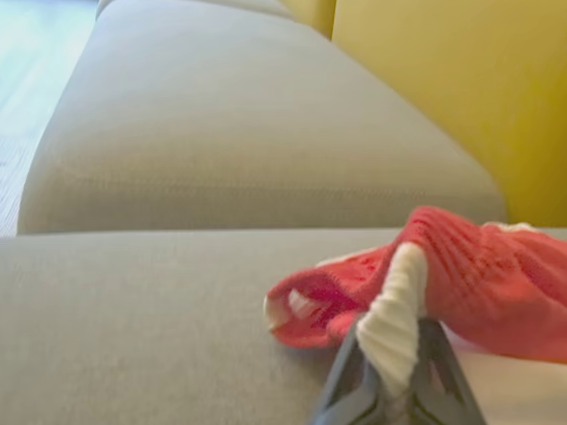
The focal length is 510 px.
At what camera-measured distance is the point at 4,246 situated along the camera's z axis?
0.34m

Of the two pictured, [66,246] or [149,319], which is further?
[66,246]

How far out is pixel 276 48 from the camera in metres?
1.04

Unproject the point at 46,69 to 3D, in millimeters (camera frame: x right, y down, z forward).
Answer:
(-731, -445, 1786)

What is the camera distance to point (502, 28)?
702 millimetres

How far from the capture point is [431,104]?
86.9cm

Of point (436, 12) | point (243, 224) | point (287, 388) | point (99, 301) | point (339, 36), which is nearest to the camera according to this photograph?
point (287, 388)

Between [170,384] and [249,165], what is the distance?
1.176 ft

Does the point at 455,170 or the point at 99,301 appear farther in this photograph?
the point at 455,170

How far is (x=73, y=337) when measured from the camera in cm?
26.7

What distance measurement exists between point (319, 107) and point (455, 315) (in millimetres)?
641

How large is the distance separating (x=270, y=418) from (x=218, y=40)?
0.89 m

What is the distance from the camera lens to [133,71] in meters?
0.76

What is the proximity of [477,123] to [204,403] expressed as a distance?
640 millimetres

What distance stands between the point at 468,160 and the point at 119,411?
58.8 cm

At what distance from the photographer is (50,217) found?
1.776ft

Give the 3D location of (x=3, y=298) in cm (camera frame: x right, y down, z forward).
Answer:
(-14.4, 4.6, 29.3)

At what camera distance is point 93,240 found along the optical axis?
1.167 feet

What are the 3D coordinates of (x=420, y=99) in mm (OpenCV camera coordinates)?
(246, -207, 908)

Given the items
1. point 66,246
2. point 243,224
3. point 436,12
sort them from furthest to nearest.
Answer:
point 436,12, point 243,224, point 66,246

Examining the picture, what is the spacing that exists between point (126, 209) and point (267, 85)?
341 millimetres

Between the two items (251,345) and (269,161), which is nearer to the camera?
(251,345)

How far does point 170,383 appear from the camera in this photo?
0.793 feet
